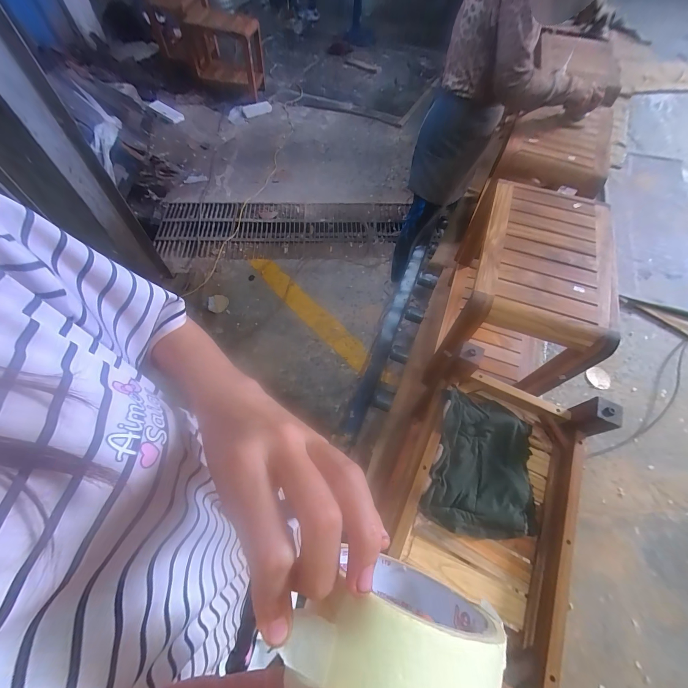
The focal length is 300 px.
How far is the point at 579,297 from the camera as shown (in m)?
0.665

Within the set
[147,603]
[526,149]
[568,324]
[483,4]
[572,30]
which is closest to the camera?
[147,603]

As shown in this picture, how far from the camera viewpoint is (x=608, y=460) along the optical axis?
53.71 inches

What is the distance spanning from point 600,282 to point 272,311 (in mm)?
1414

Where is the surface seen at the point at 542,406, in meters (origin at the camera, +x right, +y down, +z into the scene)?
(0.417, 0.131, 0.632)

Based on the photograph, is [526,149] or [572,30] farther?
[572,30]

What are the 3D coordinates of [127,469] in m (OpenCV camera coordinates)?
(-0.115, 0.067, 0.160)

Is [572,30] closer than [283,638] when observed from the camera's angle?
No

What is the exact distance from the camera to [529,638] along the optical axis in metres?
0.480

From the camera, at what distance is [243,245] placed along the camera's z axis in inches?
76.58

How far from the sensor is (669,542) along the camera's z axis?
1.210 m

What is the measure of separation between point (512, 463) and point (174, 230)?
2279mm

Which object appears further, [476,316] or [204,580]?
[476,316]

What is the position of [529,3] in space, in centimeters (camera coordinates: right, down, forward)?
(45.3, -83.3, 73.6)

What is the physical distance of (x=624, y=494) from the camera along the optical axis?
1296mm

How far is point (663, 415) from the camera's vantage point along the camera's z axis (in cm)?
145.8

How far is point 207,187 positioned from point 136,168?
529mm

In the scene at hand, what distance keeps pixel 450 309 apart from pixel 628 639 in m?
1.308

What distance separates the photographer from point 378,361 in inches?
47.30

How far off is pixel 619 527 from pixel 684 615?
0.917ft

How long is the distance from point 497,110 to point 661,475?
5.407 feet

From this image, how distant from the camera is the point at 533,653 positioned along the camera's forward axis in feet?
1.519

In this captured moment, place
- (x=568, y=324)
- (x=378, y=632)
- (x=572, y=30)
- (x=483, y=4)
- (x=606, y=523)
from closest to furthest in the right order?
(x=378, y=632) → (x=568, y=324) → (x=483, y=4) → (x=606, y=523) → (x=572, y=30)
